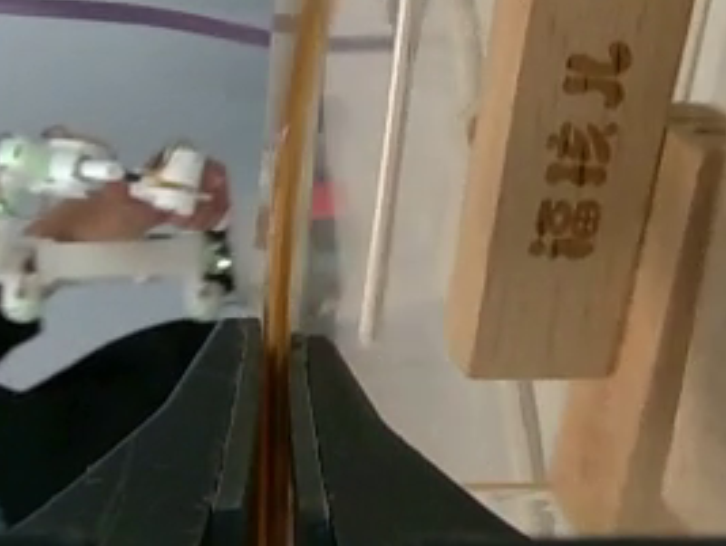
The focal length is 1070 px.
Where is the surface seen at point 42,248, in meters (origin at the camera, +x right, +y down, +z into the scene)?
(-0.394, -0.030, 1.292)

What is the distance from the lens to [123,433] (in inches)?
51.98

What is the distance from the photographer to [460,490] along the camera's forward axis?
91mm

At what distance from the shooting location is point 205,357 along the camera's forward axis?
0.127m

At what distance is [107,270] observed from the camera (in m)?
1.299

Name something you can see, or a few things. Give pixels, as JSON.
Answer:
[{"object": "wood blocks", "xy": [575, 118]}]

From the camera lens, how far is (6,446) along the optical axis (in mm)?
1294

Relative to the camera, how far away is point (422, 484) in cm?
9.1

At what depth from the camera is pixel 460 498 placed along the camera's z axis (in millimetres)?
89

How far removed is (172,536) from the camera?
0.257ft

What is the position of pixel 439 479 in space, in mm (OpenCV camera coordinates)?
(6, 17, 93)
